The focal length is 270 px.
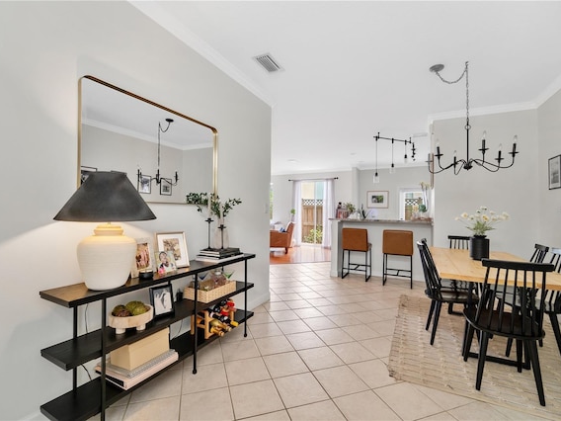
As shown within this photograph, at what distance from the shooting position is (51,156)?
58.4 inches

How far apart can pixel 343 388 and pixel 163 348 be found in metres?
1.27

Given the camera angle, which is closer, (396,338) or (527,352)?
(527,352)

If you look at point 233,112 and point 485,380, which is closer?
point 485,380

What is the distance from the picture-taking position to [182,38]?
2.33 metres

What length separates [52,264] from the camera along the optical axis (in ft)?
4.92

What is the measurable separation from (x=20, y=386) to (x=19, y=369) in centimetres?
9

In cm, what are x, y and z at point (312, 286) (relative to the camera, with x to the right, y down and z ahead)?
(53, 126, 454)

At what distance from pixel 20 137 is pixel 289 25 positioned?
2.03m

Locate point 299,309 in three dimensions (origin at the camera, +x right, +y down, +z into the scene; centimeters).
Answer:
(24, 124, 339)

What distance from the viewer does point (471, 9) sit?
2.07 m

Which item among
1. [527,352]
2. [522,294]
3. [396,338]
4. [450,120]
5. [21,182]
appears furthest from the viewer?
[450,120]

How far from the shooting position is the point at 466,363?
2221 mm

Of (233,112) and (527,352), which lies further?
(233,112)

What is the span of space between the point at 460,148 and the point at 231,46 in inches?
140

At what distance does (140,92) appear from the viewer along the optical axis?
1.98m

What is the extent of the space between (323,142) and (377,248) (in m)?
2.57

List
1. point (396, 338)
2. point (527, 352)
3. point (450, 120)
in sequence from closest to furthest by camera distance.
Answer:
point (527, 352) < point (396, 338) < point (450, 120)

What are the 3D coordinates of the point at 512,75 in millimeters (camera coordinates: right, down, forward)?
(2592, -1508, 3079)

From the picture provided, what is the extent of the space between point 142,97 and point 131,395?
205 cm

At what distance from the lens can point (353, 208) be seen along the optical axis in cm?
639

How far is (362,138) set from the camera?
18.9 ft

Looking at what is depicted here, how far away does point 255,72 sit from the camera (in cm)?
306
